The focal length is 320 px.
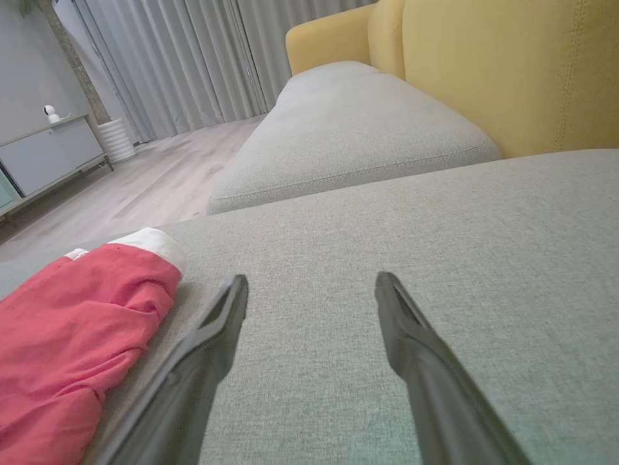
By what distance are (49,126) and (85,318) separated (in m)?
2.79

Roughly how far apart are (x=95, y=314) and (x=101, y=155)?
311.4 cm

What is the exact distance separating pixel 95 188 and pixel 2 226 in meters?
0.64

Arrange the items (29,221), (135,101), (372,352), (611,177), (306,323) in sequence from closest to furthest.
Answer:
1. (372,352)
2. (306,323)
3. (611,177)
4. (29,221)
5. (135,101)

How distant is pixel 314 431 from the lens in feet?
0.47

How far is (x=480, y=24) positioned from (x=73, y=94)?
354.2cm

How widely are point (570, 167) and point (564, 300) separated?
0.22 meters

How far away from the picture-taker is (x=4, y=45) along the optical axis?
2.39m

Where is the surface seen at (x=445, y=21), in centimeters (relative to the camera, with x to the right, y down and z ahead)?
(34.3, -53.0, 83.2)

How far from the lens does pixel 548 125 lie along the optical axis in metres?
0.49

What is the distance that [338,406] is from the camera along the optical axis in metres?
0.15

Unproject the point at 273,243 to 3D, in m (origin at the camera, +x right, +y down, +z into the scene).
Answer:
(-0.034, 0.010, 0.297)

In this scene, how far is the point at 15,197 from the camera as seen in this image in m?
1.94

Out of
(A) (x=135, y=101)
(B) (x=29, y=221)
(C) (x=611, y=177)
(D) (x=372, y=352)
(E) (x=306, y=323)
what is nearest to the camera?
(D) (x=372, y=352)

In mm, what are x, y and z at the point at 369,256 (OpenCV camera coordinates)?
(47, 19, 248)

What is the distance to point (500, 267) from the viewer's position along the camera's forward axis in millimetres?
210

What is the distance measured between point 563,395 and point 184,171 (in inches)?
93.16

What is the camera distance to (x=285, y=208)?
37.5cm

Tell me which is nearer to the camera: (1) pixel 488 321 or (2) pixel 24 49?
(1) pixel 488 321

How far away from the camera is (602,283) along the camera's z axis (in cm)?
18.2

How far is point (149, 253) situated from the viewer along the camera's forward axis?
0.761 ft

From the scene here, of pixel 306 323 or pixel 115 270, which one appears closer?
pixel 306 323

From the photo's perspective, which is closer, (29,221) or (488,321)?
(488,321)
